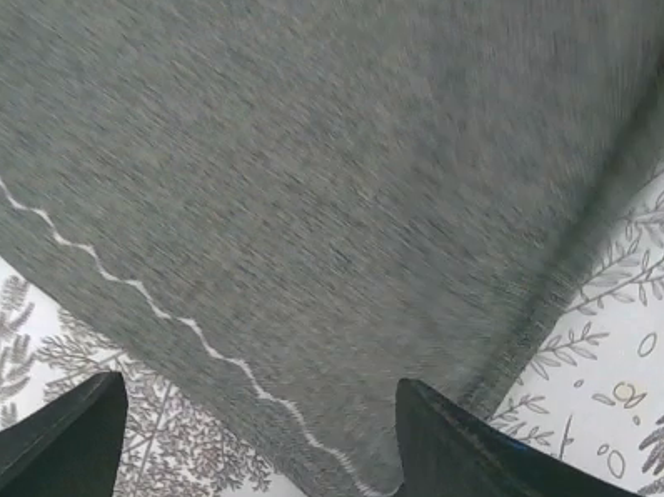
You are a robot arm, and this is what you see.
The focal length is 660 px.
Ignoring sideways offset, the grey cloth at pixel (356, 132) is ahead of the fingertips along the approach axis by 10.0 cm.
The grey cloth at pixel (356, 132) lies to the gripper's right.
